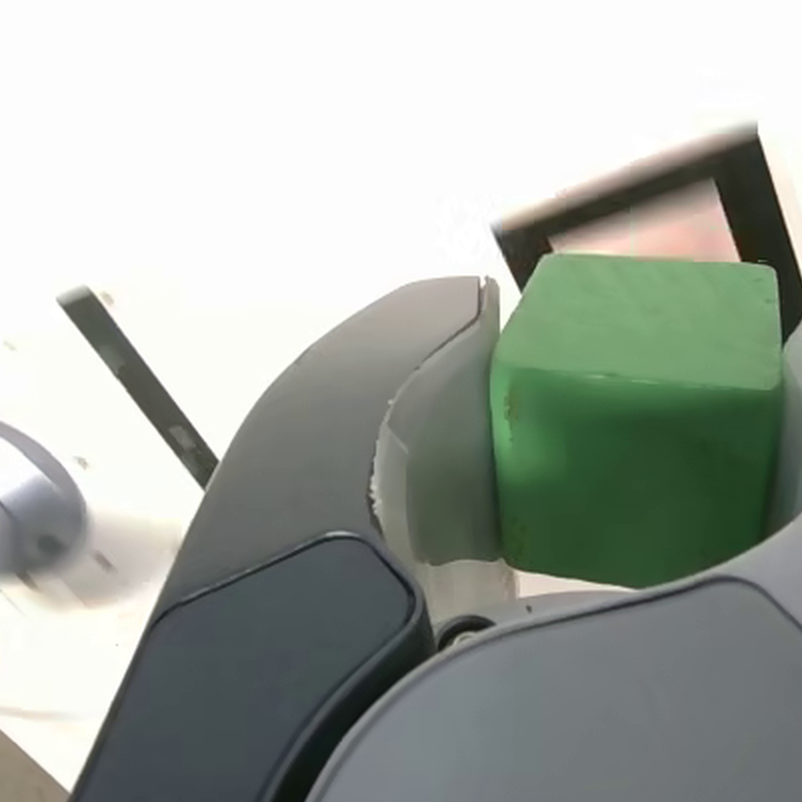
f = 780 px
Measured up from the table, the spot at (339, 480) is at 0.208 metres.
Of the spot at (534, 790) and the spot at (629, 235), the spot at (629, 235) is lower.
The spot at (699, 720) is 0.232 metres above the table.
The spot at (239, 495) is 0.210 metres above the table.
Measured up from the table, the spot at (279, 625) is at 0.224 metres.
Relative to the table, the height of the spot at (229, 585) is 0.221 metres.
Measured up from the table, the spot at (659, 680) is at 0.229 metres.
